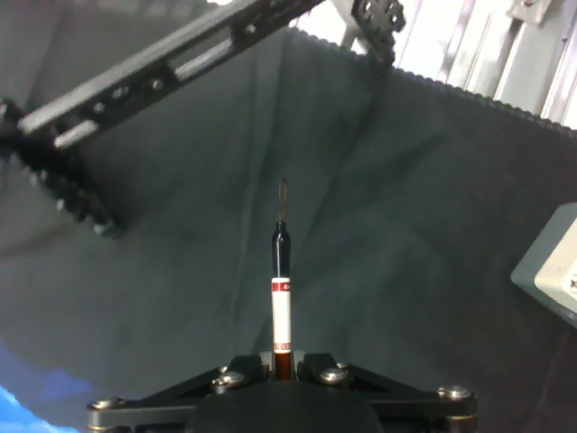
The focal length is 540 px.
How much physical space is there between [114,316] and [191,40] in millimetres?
223

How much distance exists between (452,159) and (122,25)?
10.98 inches

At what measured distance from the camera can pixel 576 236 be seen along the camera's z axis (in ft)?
1.183

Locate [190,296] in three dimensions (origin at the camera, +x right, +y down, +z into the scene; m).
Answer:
(-0.075, 0.061, 0.417)

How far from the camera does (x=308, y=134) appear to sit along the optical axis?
1.391ft

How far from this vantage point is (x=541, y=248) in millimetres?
398

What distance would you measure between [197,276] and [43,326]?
121mm

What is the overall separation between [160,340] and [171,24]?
24.5cm

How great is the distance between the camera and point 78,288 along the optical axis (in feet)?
1.367

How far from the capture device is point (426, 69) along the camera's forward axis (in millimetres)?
431

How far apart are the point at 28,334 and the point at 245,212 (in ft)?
0.617

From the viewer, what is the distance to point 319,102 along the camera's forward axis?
425 millimetres

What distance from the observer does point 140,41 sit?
42.6 centimetres

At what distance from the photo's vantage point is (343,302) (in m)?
0.417

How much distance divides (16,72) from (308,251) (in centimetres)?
26.6

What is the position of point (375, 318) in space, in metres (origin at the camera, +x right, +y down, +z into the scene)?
(0.067, 0.078, 0.416)

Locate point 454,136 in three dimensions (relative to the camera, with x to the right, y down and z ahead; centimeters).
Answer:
(13.0, -6.3, 42.5)

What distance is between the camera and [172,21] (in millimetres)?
427
